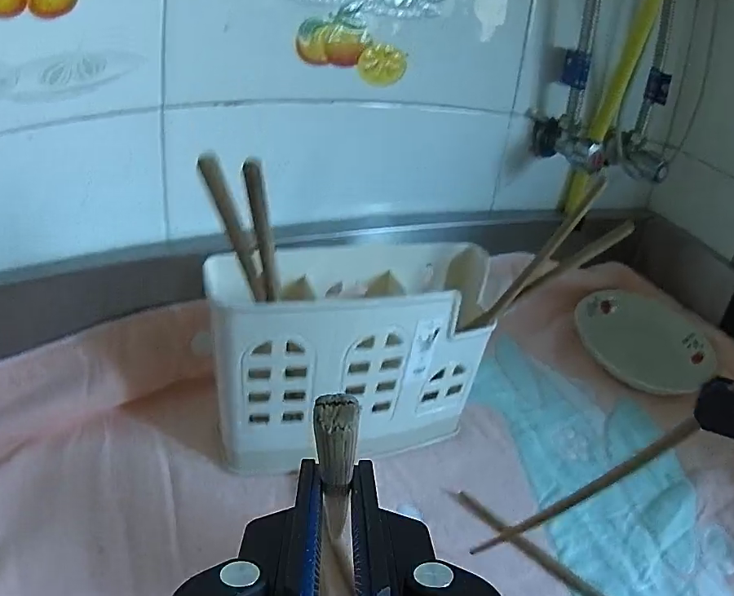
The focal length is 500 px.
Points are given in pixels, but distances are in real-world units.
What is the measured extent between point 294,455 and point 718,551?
36.4 cm

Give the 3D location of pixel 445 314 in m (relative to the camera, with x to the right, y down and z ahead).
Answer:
(0.049, 0.010, 0.313)

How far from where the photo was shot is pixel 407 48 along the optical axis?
38.9 cm

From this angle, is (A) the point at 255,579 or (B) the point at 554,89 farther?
(B) the point at 554,89

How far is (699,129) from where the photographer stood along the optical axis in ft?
1.860

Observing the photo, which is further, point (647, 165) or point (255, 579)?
point (647, 165)

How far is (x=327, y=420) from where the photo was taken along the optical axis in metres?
0.108

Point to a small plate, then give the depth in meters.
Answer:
(643, 352), 0.523 meters

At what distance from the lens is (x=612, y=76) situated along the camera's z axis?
0.504m

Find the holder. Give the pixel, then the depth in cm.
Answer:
(350, 360), 30.4 cm

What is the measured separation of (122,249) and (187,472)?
0.178 metres

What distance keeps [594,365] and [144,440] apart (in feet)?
1.470

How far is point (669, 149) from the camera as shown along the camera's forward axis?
62.0cm

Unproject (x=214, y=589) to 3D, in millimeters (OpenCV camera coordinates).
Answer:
(-23, 43, 64)

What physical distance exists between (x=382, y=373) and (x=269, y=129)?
0.682ft

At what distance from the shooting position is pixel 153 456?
12.98 inches

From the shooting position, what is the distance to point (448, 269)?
375 millimetres

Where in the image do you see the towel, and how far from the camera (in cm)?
[48, 474], 29.4 cm

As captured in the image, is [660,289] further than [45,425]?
Yes

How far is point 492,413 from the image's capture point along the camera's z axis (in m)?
0.426
